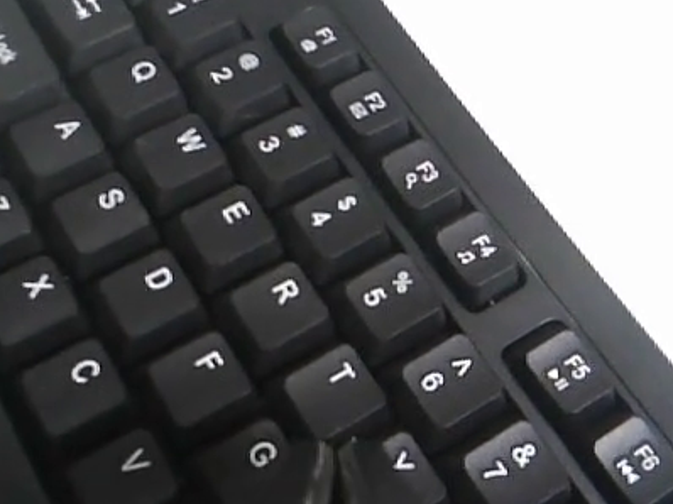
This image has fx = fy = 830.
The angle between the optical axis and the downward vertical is 28 degrees.
